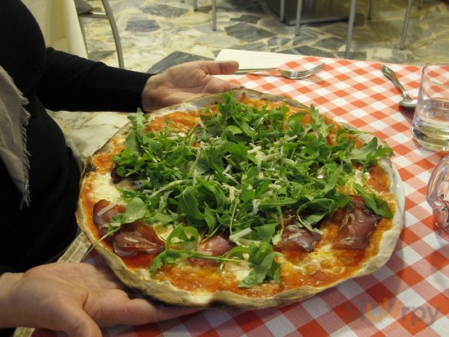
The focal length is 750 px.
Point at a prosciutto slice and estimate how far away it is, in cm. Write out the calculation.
Position in the image: (126, 232)
Edge pixels: (94, 209), (157, 252)
Span in pixels = √((157 − 94)² + (252 − 209)²) = 76 px
Actual span ≈ 8.3 cm
Distance = focal length × actual span / span in pixels = 750 × 8.3 / 76 = 81.9 cm
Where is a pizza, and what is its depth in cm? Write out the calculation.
Position in the image: (241, 201)
Edge pixels: (79, 203), (397, 201)
Span in pixels = √((397 − 79)² + (203 − 201)²) = 318 px
Actual span ≈ 35.6 cm
Distance = focal length × actual span / span in pixels = 750 × 35.6 / 318 = 84.0 cm
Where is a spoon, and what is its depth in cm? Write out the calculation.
Position in the image: (396, 82)
Edge pixels: (384, 64), (412, 108)
Span in pixels = √((412 − 384)² + (108 − 64)²) = 52 px
Actual span ≈ 7.3 cm
Distance = focal length × actual span / span in pixels = 750 × 7.3 / 52 = 105.3 cm
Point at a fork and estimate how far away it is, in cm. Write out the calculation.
Position in the image: (286, 72)
Edge pixels: (235, 72), (322, 69)
Span in pixels = √((322 − 235)² + (72 − 69)²) = 87 px
Actual span ≈ 13.2 cm
Distance = focal length × actual span / span in pixels = 750 × 13.2 / 87 = 113.8 cm
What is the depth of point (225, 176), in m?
0.882
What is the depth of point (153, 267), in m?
0.775
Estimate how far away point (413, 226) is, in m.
0.860
